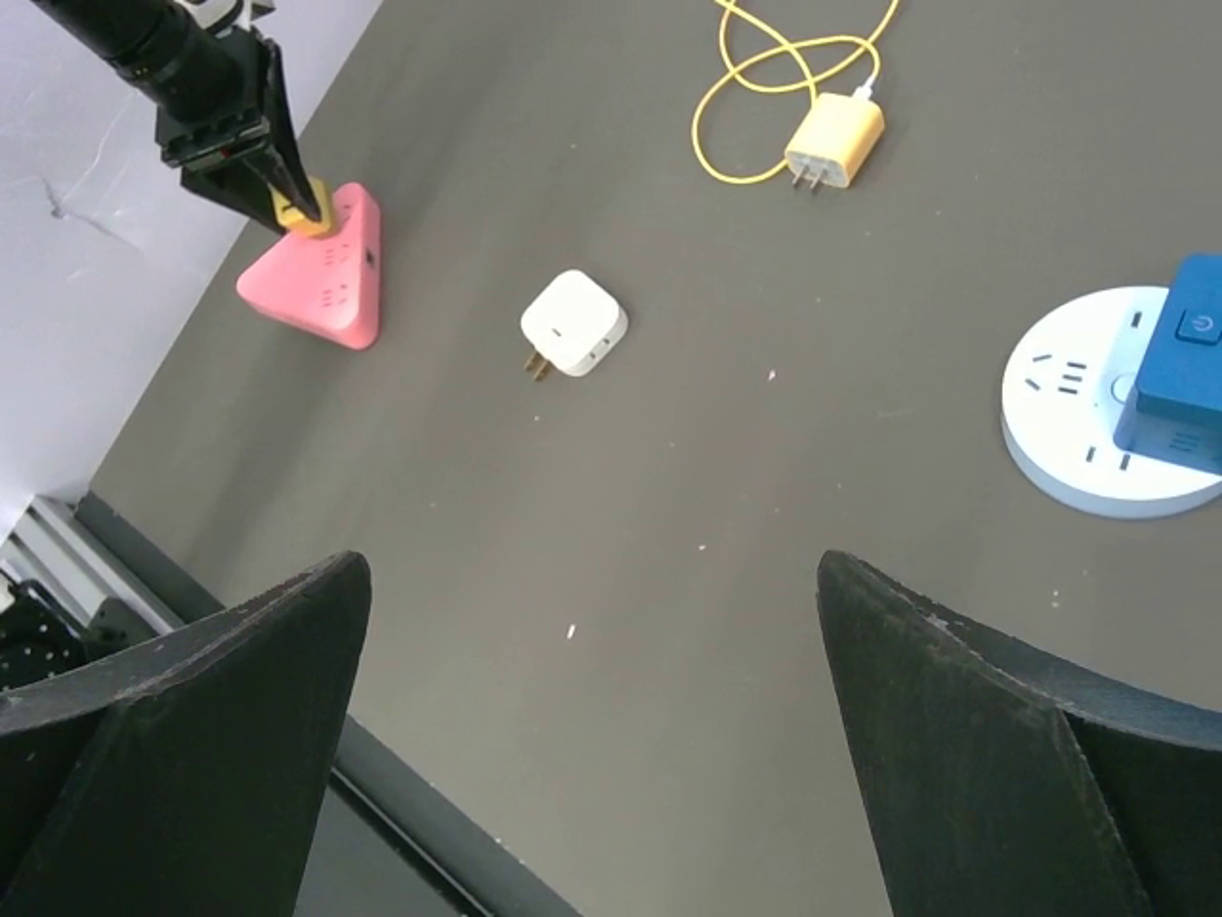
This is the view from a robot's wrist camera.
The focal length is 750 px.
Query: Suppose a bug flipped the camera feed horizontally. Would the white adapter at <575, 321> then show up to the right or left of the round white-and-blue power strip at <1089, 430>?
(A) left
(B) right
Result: B
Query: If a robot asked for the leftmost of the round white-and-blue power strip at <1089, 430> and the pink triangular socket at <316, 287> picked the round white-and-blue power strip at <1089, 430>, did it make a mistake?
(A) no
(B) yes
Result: B
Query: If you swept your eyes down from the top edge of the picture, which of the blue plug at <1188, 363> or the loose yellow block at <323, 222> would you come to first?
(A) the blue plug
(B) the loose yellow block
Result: B
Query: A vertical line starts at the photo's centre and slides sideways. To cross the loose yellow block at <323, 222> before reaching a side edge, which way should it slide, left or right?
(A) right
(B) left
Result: B
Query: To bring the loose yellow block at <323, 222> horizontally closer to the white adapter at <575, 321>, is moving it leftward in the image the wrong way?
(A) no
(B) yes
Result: B
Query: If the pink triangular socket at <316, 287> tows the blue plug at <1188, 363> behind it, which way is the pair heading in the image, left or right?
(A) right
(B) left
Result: B
